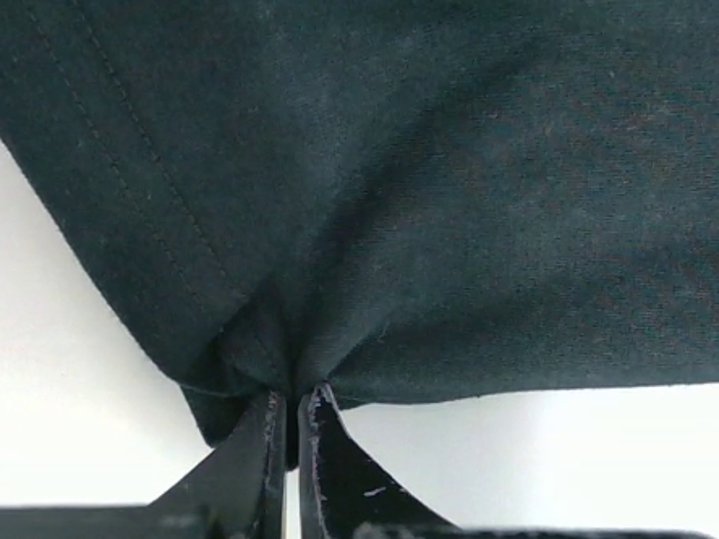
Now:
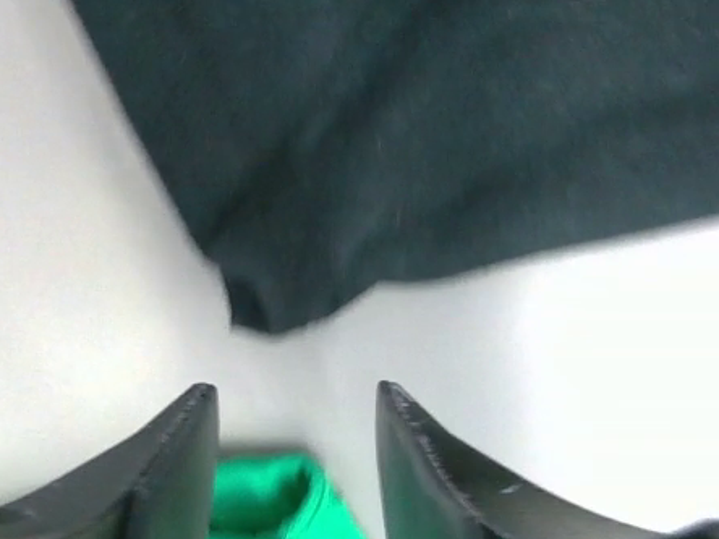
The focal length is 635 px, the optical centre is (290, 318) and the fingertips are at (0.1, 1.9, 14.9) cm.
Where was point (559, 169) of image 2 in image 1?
[583, 306]
